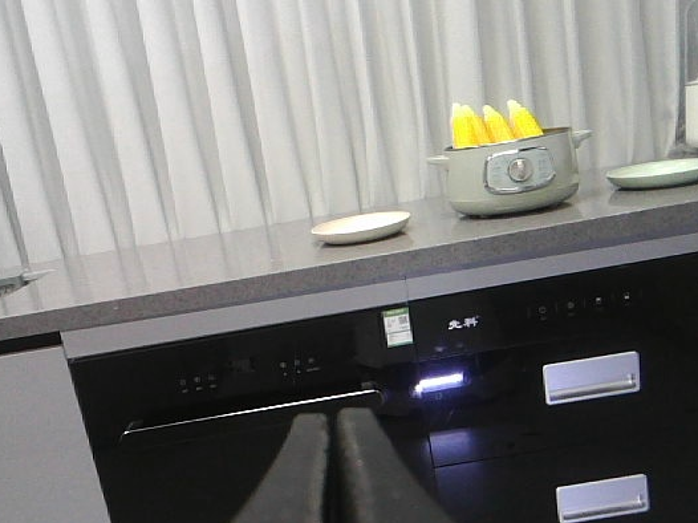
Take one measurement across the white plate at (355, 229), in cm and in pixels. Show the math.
Real size ≈ 18.7 cm
Opposite edges: (316, 237), (409, 218)
Size in pixels = √((409 - 316)² + (237 - 218)²) = 95 px
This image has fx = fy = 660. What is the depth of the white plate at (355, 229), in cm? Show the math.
Distance = focal length × real size / size in pixels = 660 × 18.7 / 95 = 129.9 cm
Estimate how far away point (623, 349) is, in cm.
113.9
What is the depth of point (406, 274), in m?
1.10
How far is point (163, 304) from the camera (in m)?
1.10
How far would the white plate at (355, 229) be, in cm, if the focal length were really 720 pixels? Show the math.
Distance = focal length × real size / size in pixels = 720 × 18.7 / 95 = 141.7 cm
